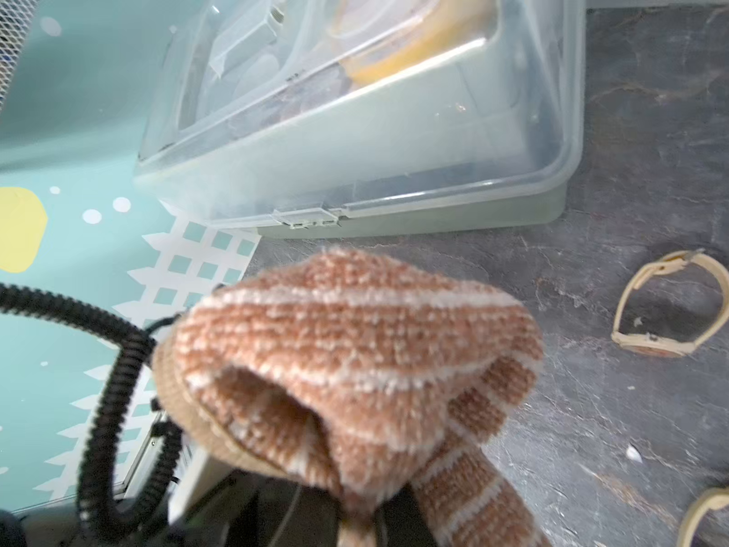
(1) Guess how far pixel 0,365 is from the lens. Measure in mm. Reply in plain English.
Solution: The camera is 408 mm from pixel 0,365.
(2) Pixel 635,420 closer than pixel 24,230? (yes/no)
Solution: yes
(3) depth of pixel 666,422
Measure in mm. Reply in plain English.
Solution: The depth is 200 mm.
